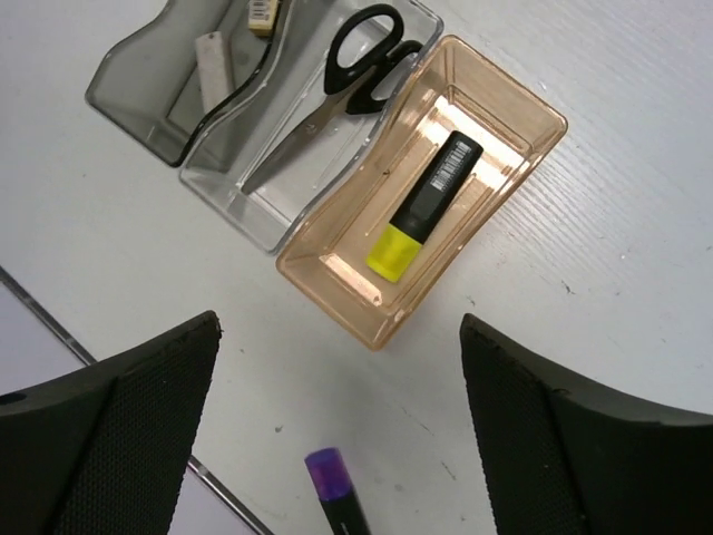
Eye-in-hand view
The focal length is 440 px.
The remaining forward travel before the fingers are even with the amber bin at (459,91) is 193 mm.
For alignment with the purple-capped marker at (330,478), the direction of travel is left.
The left/right gap between the gripper fingers and the amber bin measures 73 mm to the right.
For the fingers to line up with the yellow-ended marker at (414,220), the hand should shift 43 mm to the right.
The remaining forward travel before the fingers are even with the scissors is 180 mm.
The fingertips would come level with the yellow-ended marker at (414,220) after a forward move of 125 mm.
